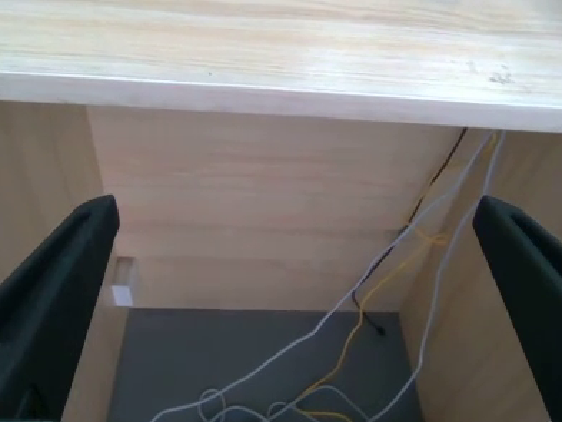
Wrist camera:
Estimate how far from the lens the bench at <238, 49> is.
345 millimeters
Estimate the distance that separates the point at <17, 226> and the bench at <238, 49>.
389 millimeters
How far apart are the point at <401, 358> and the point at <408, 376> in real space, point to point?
49 millimeters
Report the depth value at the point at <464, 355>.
966 millimeters
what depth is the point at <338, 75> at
332 millimeters
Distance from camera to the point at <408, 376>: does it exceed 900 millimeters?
yes
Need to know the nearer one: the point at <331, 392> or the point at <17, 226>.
the point at <17, 226>
